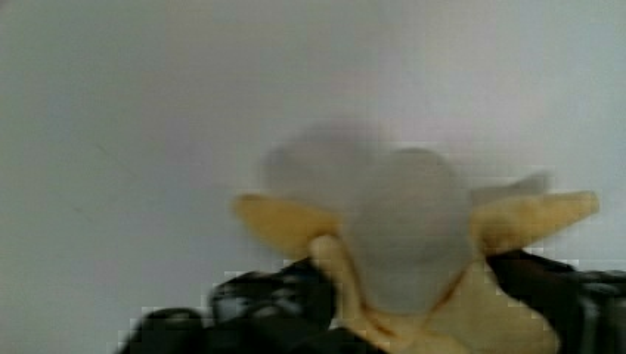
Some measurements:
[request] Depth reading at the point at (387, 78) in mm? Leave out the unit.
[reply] 165
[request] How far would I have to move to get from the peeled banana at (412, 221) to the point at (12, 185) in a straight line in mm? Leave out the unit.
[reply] 146
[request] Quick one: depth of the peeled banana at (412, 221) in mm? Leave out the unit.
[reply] 153
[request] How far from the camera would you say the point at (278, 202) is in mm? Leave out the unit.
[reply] 162
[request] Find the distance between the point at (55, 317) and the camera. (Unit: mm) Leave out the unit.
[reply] 163
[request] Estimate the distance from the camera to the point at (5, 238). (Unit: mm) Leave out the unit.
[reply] 167
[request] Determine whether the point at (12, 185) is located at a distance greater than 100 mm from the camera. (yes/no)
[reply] yes
